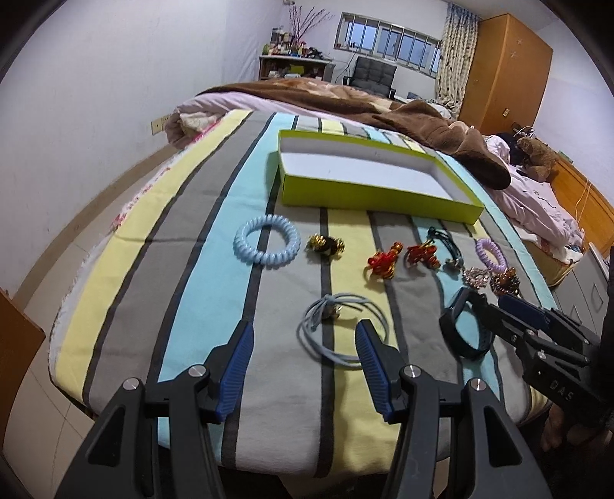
Operator: From where this photo was taken, how far away is pixel (158,380), in inches? Round it. Number only.
Robot: 4
Operator: From where this photo was taken, how far away is pixel (346,77), in inches? Round it. Number only.
Robot: 72
Operator: From where this photo was taken, how far away is pixel (294,151), in inches? Round it. Number only.
Robot: 12
Operator: From where this photo was taken, how far away is pixel (213,155), in inches? Round it. Number only.
Robot: 11
Operator: From where this photo was taken, how far away is pixel (137,235), in inches? Round it. Number only.
Robot: 7
Operator: From where this photo was taken, how far away is pixel (337,407), in inches? Round it. Number only.
Robot: 4
